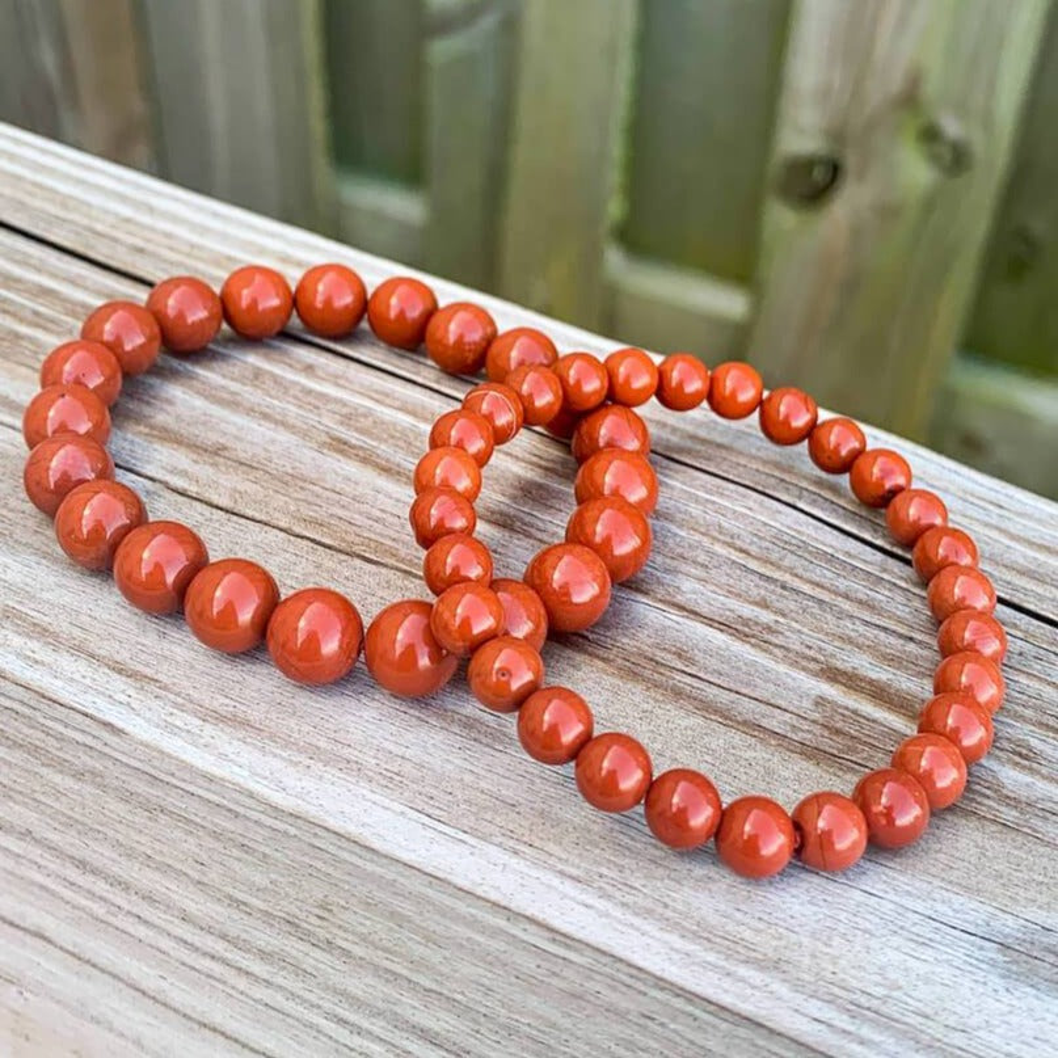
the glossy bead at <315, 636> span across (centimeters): 1.0
